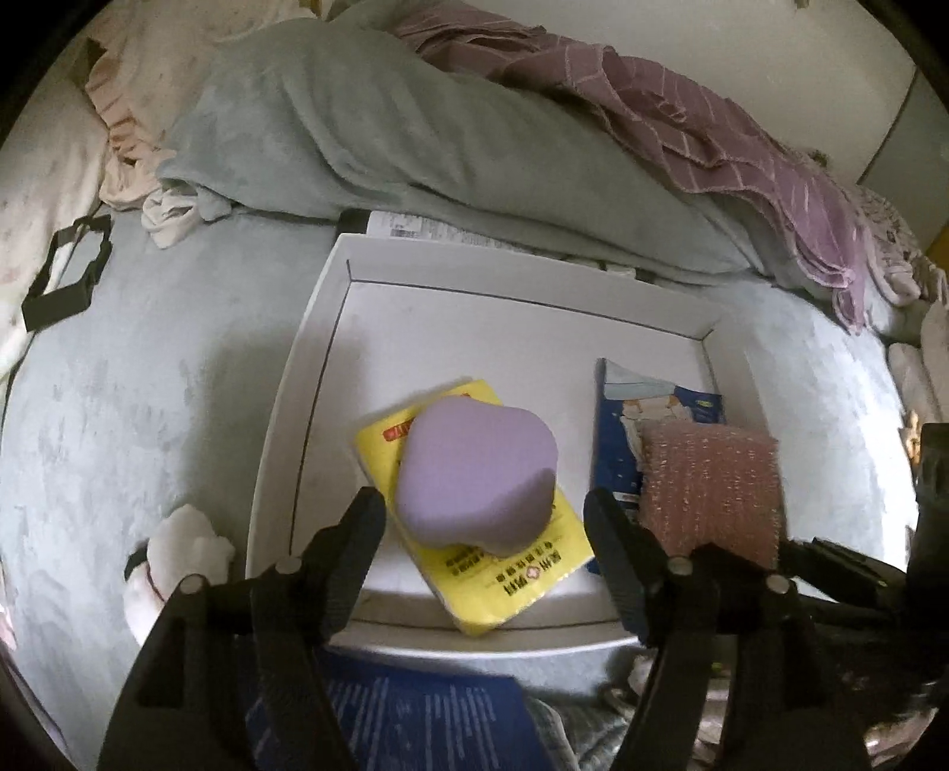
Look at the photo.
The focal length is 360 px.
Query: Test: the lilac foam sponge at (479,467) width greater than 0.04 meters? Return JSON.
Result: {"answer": true}
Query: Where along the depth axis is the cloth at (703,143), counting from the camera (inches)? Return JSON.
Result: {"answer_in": 8.5}
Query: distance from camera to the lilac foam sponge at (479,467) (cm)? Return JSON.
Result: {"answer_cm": 13.5}
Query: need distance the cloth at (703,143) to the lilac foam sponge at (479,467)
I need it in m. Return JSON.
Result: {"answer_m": 0.328}
